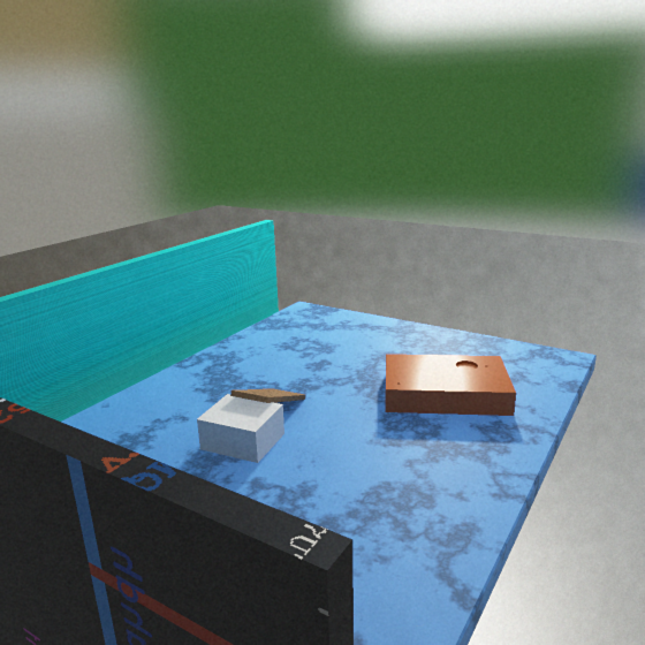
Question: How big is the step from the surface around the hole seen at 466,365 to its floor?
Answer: 0.2 inches

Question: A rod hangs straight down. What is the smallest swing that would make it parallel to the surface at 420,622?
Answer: 90 degrees

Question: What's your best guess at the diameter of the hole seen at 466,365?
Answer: 1.3 inches

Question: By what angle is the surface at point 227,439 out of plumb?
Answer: 0 degrees

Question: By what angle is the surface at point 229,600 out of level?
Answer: 90 degrees

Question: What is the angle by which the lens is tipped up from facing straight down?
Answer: 69 degrees

